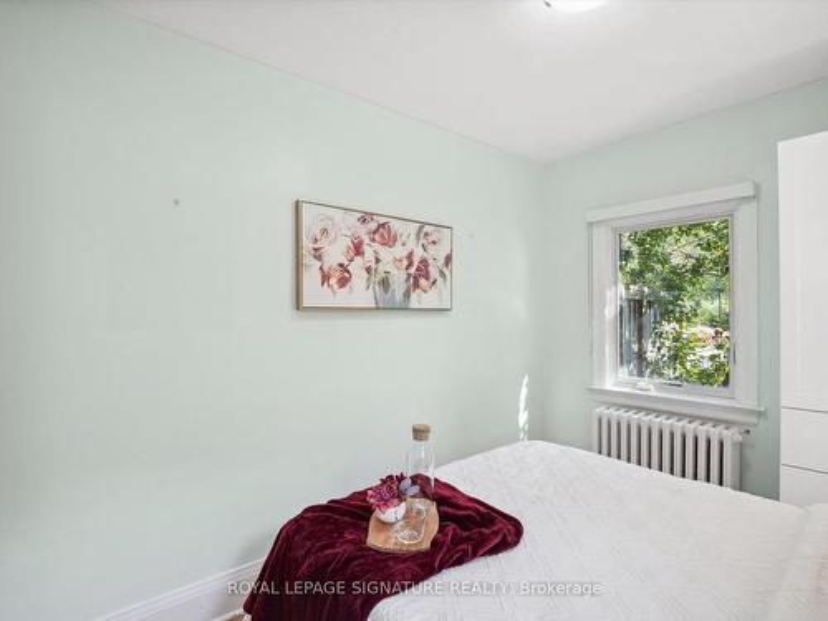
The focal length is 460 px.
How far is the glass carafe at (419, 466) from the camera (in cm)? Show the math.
Opposite edges: (421, 423), (421, 498)
Actual size: about 26.4 cm
Apparent size = 498 - 423 = 75 px
Depth = focal length * actual size / apparent size = 460 * 26.4 / 75 = 161.9 cm
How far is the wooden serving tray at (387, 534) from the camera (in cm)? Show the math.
Opposite edges: (366, 538), (439, 524)
Actual size: about 23.5 cm
Apparent size = sqrt((439 - 366)^2 + (538 - 524)^2) = 74 px
Depth = focal length * actual size / apparent size = 460 * 23.5 / 74 = 146.1 cm
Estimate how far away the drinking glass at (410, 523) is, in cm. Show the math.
Opposite edges: (416, 496), (406, 545)
Actual size: about 16.3 cm
Apparent size = sqrt((416 - 406)^2 + (545 - 496)^2) = 50 px
Depth = focal length * actual size / apparent size = 460 * 16.3 / 50 = 150.0 cm
